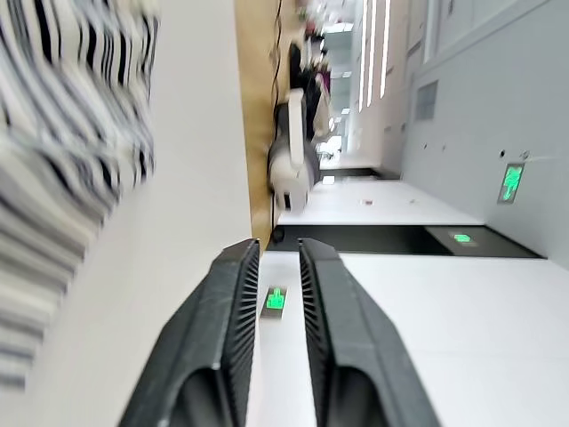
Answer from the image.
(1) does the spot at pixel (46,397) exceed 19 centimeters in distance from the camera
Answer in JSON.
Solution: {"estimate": false}
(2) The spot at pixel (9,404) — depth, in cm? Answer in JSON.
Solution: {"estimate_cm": 10.0}
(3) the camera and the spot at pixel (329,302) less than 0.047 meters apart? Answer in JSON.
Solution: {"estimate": false}
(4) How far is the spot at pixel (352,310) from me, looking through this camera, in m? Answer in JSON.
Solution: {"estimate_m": 0.061}
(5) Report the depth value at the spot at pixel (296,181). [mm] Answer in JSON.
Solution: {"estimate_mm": 518}
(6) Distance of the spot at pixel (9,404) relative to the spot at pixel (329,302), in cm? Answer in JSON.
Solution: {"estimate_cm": 13.2}
